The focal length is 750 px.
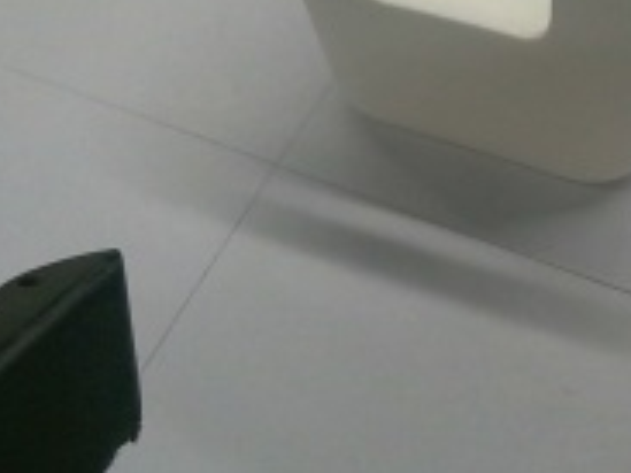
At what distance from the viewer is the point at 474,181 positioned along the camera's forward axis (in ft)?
0.627

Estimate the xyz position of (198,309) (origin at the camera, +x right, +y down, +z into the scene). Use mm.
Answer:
(-28, 18, 191)

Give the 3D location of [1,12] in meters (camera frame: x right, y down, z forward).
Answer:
(-0.100, -0.073, 0.260)

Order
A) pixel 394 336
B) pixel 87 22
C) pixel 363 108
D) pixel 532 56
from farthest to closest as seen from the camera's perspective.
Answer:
pixel 87 22
pixel 363 108
pixel 394 336
pixel 532 56

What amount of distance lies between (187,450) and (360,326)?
0.156ft

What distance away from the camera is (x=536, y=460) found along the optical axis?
155 mm

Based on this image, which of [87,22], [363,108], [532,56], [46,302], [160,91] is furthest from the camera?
[87,22]

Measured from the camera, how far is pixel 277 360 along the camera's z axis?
180 mm

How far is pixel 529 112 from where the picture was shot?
163mm

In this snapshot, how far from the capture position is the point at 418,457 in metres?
0.161

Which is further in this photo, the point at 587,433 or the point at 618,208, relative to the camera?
the point at 618,208

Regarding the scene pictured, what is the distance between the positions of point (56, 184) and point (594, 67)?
14.9 cm

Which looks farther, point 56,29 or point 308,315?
point 56,29

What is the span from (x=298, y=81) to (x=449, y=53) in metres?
0.070

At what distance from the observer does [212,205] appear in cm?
20.5

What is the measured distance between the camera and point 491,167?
19.2 cm

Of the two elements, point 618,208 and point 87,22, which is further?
point 87,22

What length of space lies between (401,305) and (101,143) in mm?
101

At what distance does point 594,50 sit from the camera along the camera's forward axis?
0.444 ft

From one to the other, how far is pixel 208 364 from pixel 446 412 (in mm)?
58

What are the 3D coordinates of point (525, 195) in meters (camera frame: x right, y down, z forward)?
(0.054, -0.011, 0.186)

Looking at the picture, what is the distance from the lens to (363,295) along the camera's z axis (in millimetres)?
183

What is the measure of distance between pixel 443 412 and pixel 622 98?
7.8 cm
